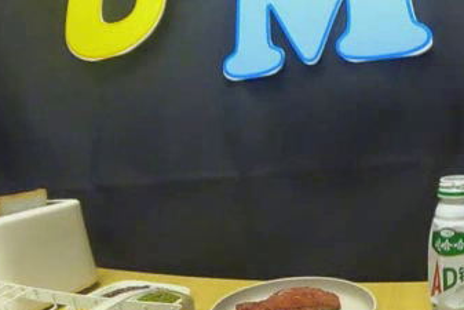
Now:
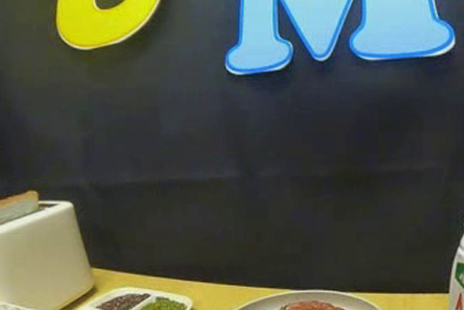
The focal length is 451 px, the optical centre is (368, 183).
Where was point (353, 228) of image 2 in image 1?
[343, 220]
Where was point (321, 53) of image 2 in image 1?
[310, 57]
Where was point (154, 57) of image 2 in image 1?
[157, 66]
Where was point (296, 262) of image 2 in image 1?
[291, 256]
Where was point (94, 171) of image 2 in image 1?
[100, 174]
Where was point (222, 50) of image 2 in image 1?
[220, 58]
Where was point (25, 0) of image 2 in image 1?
[35, 15]
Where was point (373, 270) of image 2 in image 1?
[363, 260]
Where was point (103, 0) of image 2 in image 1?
[109, 15]
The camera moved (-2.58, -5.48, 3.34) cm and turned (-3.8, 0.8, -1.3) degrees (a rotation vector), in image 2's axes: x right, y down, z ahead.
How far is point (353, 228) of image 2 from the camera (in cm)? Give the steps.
Match in image 1: (343, 220)
Lens distortion: too large to triangulate
Depth ≈ 64.5 cm
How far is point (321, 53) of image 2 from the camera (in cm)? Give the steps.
Match in image 1: (310, 57)
Lens distortion: too large to triangulate
Depth ≈ 60.5 cm
